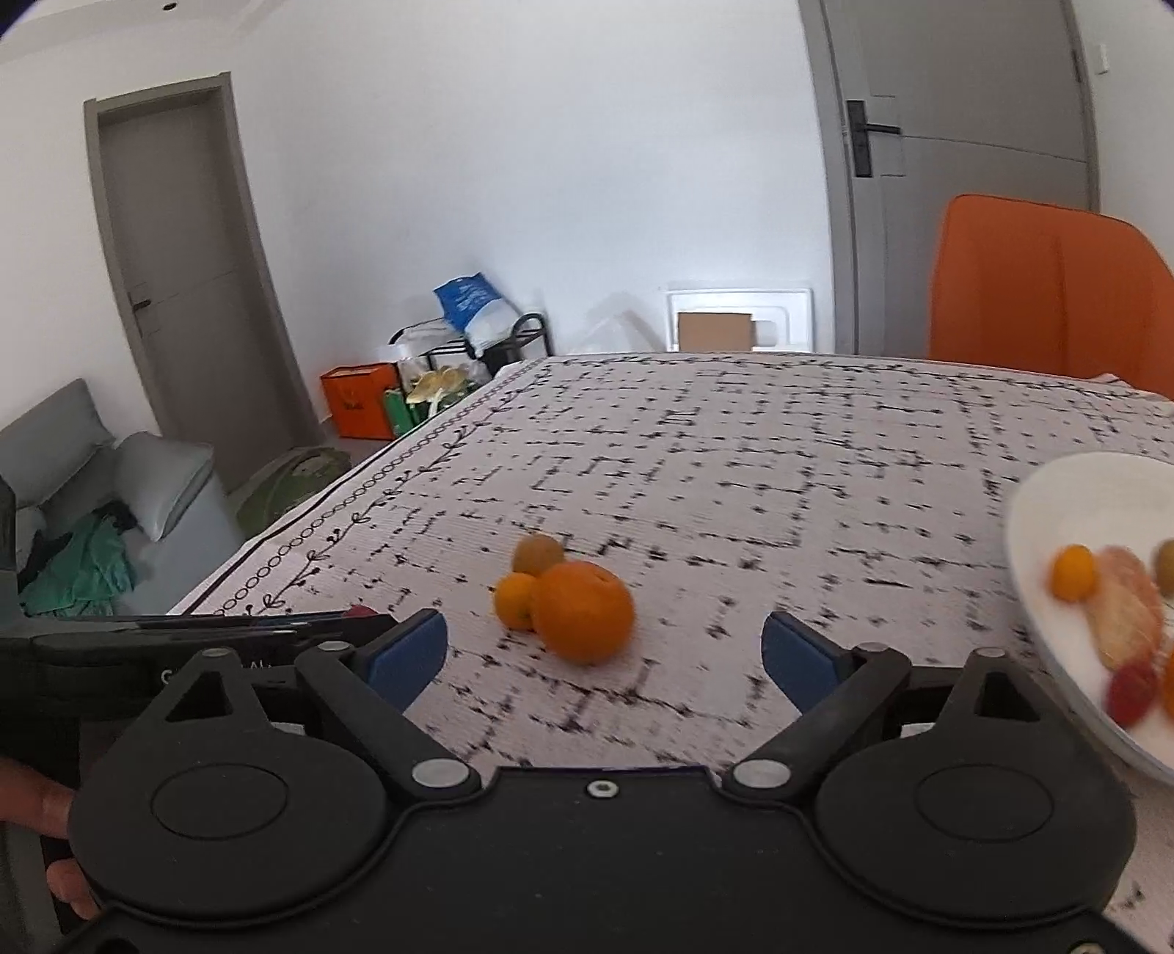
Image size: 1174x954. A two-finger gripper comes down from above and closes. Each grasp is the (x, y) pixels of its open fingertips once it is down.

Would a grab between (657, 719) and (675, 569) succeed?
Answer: No

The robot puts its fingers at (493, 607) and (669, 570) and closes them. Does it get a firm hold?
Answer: No

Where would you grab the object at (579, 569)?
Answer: [[493, 651], [685, 610]]

